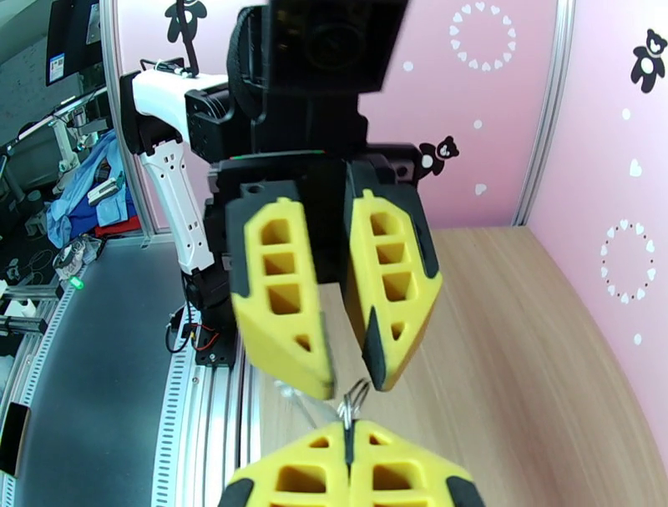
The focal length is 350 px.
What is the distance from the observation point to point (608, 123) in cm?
55.2

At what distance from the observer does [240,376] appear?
1.719 ft

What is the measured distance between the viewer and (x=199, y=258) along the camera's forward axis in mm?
485

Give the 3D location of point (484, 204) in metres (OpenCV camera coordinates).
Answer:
(0.373, -0.161, 0.899)

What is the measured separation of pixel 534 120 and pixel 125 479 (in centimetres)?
113.8

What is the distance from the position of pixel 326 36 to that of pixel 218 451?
0.504m

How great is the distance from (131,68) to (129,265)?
45.8 cm

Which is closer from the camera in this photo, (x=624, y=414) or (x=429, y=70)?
(x=624, y=414)

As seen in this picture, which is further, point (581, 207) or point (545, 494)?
point (581, 207)

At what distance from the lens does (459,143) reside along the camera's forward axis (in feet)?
2.559

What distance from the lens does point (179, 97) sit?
10.86 inches

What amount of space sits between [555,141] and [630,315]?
1.590 feet

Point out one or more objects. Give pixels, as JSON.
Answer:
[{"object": "key", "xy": [356, 402]}]

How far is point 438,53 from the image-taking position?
638 millimetres

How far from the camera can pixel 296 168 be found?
140 millimetres

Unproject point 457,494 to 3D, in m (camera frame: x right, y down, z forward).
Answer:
(0.022, 0.046, 0.056)

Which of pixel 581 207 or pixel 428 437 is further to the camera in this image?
pixel 581 207

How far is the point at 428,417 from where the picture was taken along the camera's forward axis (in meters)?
0.483
